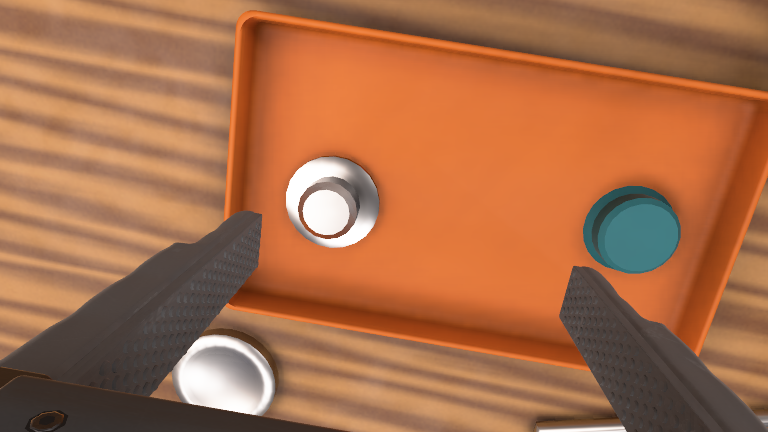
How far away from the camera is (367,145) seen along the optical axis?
0.306 meters

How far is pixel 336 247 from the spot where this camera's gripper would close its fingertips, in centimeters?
12.2

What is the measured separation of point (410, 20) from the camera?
0.288 m

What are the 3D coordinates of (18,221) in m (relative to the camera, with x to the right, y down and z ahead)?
(-0.252, 0.004, 0.341)

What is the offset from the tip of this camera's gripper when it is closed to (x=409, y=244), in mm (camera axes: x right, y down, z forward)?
(5, -2, 115)

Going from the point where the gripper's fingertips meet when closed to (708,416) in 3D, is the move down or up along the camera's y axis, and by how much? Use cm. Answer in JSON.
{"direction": "down", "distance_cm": 2.5}

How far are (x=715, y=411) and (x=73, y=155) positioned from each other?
0.361 meters

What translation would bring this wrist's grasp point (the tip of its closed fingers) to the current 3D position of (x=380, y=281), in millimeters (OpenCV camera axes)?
(-14, 23, 123)

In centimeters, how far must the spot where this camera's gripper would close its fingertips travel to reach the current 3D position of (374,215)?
11.0

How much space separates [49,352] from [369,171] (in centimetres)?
22.7

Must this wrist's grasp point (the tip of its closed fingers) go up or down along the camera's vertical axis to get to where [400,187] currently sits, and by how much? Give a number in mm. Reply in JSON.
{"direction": "up", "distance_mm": 39}

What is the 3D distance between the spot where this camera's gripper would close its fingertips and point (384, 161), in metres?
0.115

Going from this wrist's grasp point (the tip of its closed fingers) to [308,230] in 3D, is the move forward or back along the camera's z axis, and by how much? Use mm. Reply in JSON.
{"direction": "forward", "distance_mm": 93}

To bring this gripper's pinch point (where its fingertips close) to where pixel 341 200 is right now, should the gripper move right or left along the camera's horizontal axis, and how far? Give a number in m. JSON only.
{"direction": "left", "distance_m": 0.037}

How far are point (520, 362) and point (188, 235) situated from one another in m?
0.245

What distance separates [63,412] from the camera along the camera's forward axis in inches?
2.74

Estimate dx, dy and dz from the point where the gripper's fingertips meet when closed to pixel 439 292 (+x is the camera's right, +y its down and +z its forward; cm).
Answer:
(2.5, 3.0, 12.3)

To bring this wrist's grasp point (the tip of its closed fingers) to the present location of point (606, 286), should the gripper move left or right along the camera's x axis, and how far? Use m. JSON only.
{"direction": "right", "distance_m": 0.071}

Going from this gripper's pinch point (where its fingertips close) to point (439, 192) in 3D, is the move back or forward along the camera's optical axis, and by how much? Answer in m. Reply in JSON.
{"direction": "forward", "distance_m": 0.104}

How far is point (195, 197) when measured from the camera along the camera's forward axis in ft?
1.073
